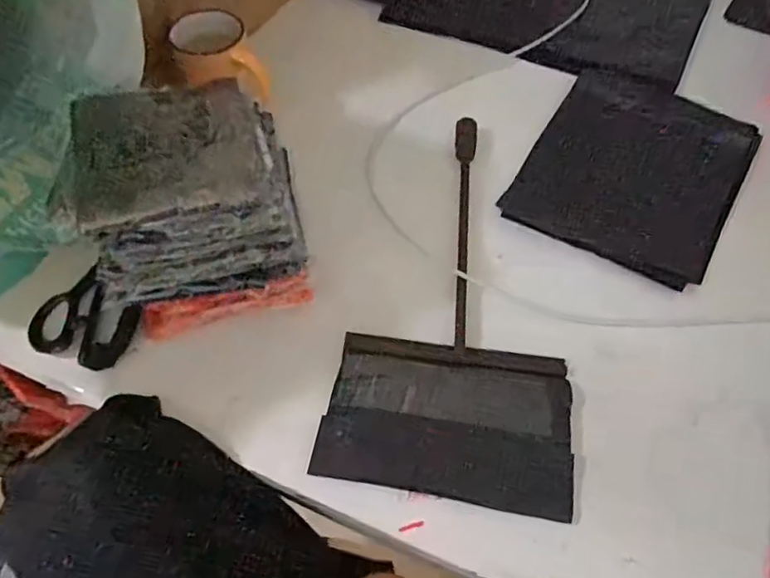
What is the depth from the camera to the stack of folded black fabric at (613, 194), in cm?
62.9
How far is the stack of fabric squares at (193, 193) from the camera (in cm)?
48.4
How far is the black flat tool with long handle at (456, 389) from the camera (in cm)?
54.5
